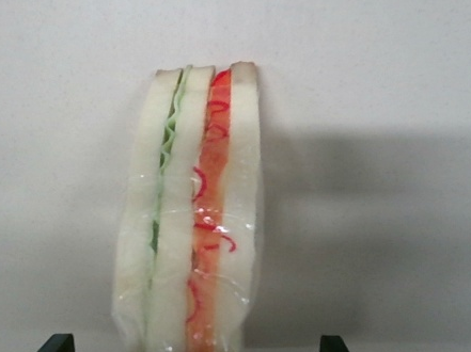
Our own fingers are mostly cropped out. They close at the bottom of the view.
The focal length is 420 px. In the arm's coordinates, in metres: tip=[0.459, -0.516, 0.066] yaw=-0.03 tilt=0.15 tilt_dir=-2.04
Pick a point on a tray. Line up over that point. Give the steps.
Tray: pixel (399, 108)
Going straight down, the gripper lands at: (200, 340)
Gap right in the picture ≈ 0.087 m
Gap up in the picture ≈ 0.086 m
Picture right, in the arm's axes = (cos(yaw), sin(yaw)) = (cos(-0.03), sin(-0.03)) = (1.000, -0.030)
Picture up, in the arm's axes = (-sin(yaw), cos(yaw)) = (0.030, 1.000)
Move = gap right × picture right + gap up × picture up = 0.087 × (1.000, -0.030) + 0.086 × (0.030, 1.000) = (0.090, 0.083) m
Target = tip + move = (0.459, -0.516) + (0.090, 0.083) = (0.549, -0.433) m
Distance to move = √(0.090² + 0.083²) = 0.122 m
Lined up before moving (within 0.02 m)? 0.122 ≥ 0.02, so no
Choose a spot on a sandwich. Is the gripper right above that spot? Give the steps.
Sandwich: pixel (192, 256)
Going straight down, the gripper lands at: (200, 340)
Gap right in the picture ≈ 0.000 m
Gap up in the picture ≈ 0.041 m
Picture right, in the arm's axes = (cos(yaw), sin(yaw)) = (cos(-0.03), sin(-0.03)) = (1.000, -0.030)
Picture up, in the arm's axes = (-sin(yaw), cos(yaw)) = (0.030, 1.000)
Move = gap right × picture right + gap up × picture up = 0.000 × (1.000, -0.030) + 0.041 × (0.030, 1.000) = (0.001, 0.041) m
Target = tip + move = (0.459, -0.516) + (0.001, 0.041) = (0.460, -0.475) m
Distance to move = √(0.001² + 0.041²) = 0.041 m
Lined up (within 0.02 m)? 0.041 ≥ 0.02, so no
